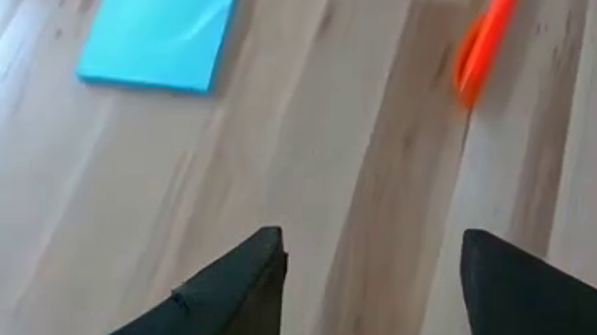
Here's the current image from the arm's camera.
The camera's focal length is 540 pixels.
Operator: What is the Euclidean distance between the spot at <208, 35> and the spot at <176, 237>?
1: 323 mm
2: 62 mm
3: 186 mm
4: 107 mm
Robot: 4
Operator: how far is the spot at <460, 32> from the spot at <491, 0> in real life
1: 25 mm
2: 72 mm
3: 43 mm
4: 120 mm
Robot: 1
Operator: Distance of the spot at <460, 32> from the lens?
1: 270 mm
2: 516 mm
3: 987 mm
4: 1887 mm
Robot: 1
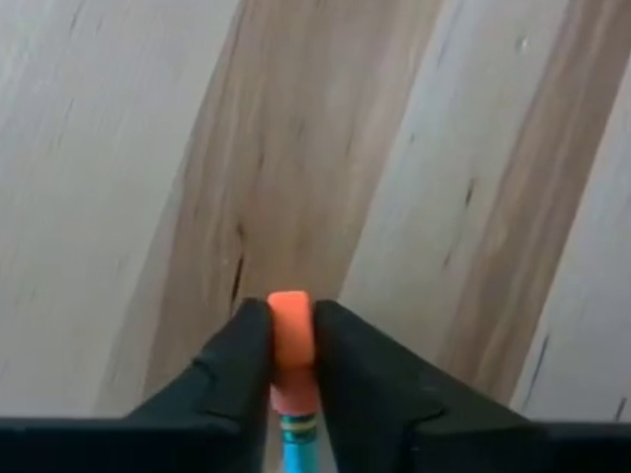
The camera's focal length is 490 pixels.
Operator: What is the Euclidean distance between the spot at <604, 231> and the spot at <397, 242>?
1: 43 mm
2: 159 mm
3: 306 mm
4: 83 mm
Robot: 1
Operator: how far is the spot at <296, 344> from the spot at <594, 344> in real life
1: 63 mm
2: 134 mm
Robot: 1
Operator: Distance of the spot at <570, 219> from the lens?
1: 65 mm
2: 108 mm
Robot: 2
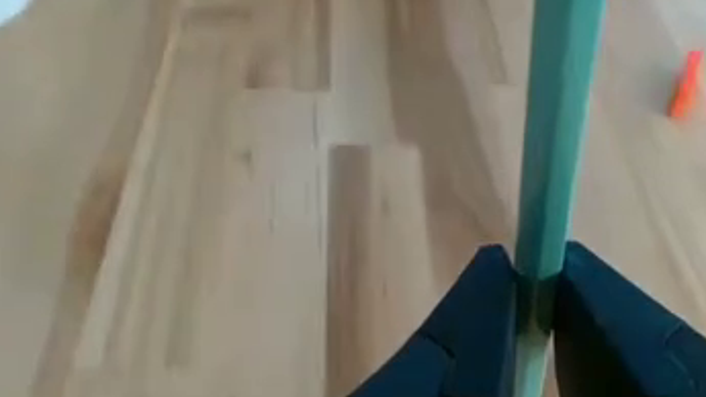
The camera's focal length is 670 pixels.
Operator: What is the Euclidean distance between the spot at <475, 164> and the spot at <35, 125>?
1: 206 mm
2: 87 mm
3: 134 mm
Robot: 1
Operator: how far is the spot at <483, 183> from the spot at <598, 109> in real life
1: 93 mm
2: 161 mm
3: 279 mm
Robot: 1
Operator: Distance of the spot at <598, 109> from the lens?
1: 353 mm
2: 568 mm
3: 219 mm
Robot: 1
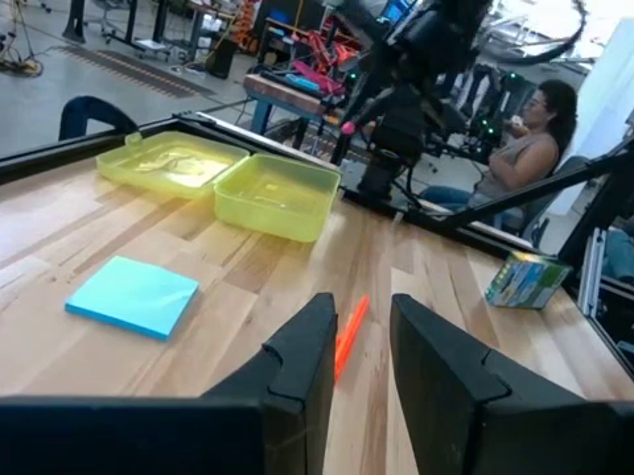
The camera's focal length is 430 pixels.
Operator: What is the Euclidean distance between the spot at <452, 408> and the spot at <350, 292>?
1: 190 mm
2: 404 mm
3: 1833 mm
4: 860 mm
Robot: 2
Operator: how far is the spot at <568, 383> from the spot at <428, 36> in real life
1: 772 mm
2: 394 mm
Robot: 2
Operator: Distance of the spot at <428, 36> from the lens?
1: 425 mm
2: 53 mm
3: 106 mm
4: 213 mm
Robot: 1
